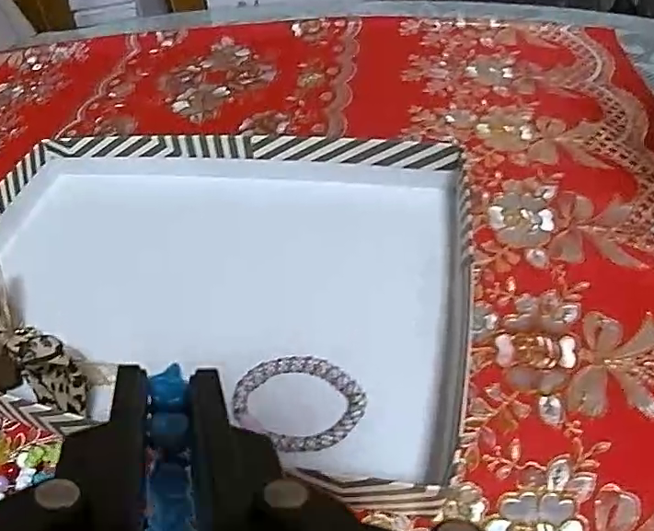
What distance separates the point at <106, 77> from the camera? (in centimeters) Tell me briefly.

Roughly 57.7 centimeters from the viewpoint.

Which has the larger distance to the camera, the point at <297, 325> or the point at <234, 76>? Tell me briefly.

Looks like the point at <234, 76>.

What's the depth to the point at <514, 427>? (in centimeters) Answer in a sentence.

I'd estimate 26.1 centimeters.

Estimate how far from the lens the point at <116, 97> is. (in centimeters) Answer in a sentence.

I'd say 53.5 centimeters.

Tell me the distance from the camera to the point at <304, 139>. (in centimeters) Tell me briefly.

Looks like 37.6 centimeters.

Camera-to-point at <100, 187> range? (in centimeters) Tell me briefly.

Looks like 41.3 centimeters.

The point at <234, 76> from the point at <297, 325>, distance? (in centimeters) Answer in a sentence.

They're about 32.3 centimeters apart.

